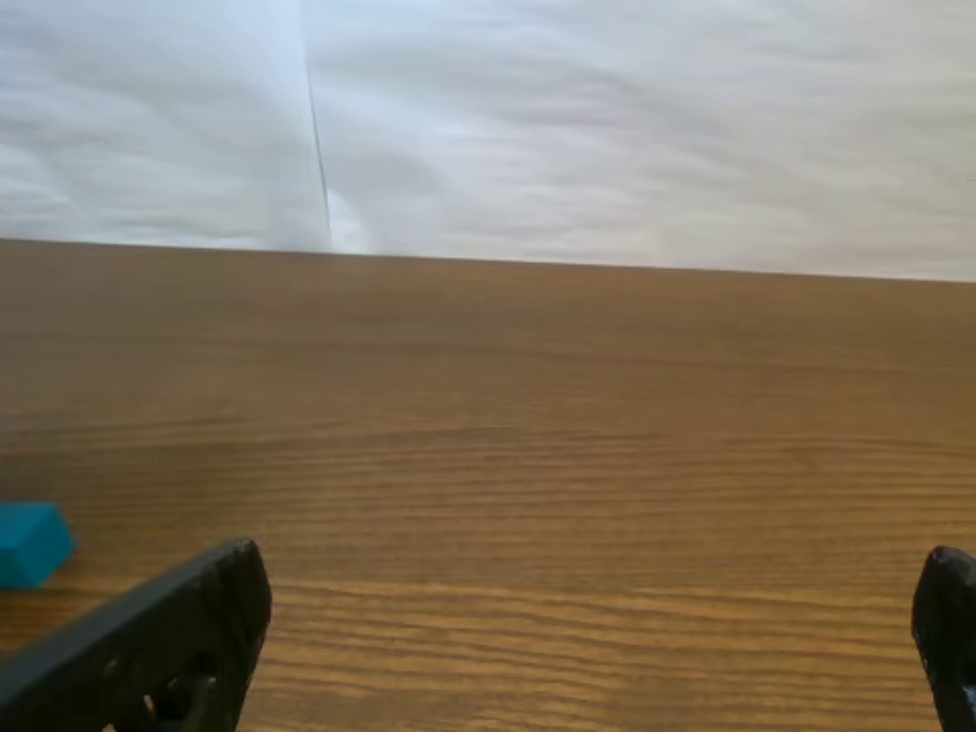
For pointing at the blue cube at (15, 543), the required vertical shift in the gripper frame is down.
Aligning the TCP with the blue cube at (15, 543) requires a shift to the left.
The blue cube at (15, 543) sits 28.9 cm from the camera.
